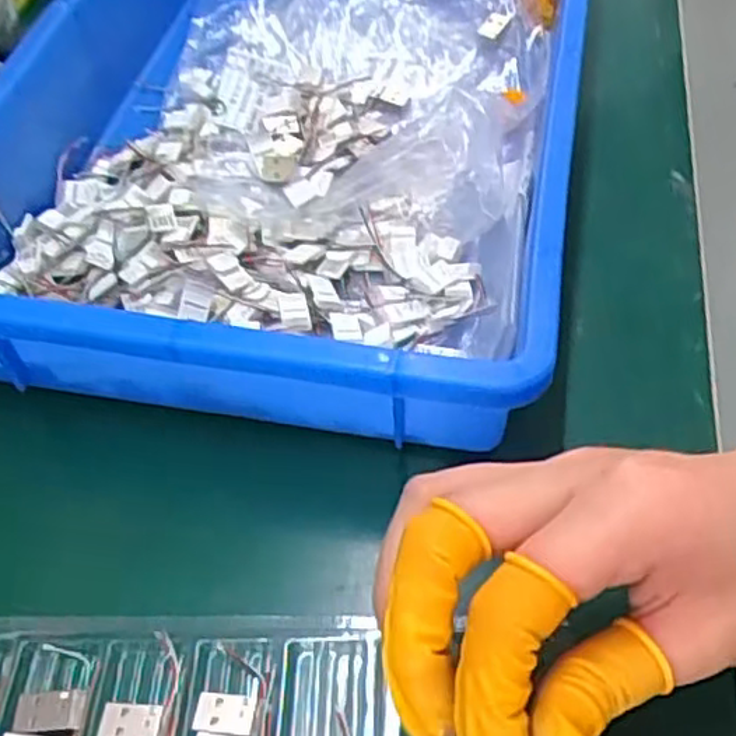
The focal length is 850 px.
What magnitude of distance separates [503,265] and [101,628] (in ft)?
0.69

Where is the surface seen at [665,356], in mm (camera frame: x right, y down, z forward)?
(123, -5, 346)

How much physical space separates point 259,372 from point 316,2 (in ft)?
0.90

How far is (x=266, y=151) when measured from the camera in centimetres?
39.5

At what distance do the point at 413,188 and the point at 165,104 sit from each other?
148mm

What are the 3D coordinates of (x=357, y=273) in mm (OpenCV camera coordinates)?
(-4, -40, 367)

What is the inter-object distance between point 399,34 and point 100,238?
205 mm

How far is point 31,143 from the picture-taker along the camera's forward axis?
16.01 inches

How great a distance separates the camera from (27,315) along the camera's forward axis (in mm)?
289

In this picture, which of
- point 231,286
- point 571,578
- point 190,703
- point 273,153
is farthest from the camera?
point 273,153

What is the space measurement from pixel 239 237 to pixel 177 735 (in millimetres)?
198

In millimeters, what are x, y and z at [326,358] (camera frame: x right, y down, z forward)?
(-13, -3, 273)

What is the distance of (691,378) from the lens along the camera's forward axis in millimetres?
340

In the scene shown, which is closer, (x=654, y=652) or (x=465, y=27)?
(x=654, y=652)

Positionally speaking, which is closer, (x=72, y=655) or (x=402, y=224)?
(x=72, y=655)

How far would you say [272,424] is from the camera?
1.079 ft

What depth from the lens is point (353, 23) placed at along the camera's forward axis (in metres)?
0.47

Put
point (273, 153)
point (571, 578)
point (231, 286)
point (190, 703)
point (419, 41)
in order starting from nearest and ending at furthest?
point (571, 578) < point (190, 703) < point (231, 286) < point (273, 153) < point (419, 41)

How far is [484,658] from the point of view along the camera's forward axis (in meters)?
0.18

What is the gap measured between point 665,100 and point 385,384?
0.926ft

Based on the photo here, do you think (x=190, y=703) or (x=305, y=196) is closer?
(x=190, y=703)

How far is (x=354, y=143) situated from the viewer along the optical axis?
0.41 meters

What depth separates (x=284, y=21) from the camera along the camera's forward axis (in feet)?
1.56
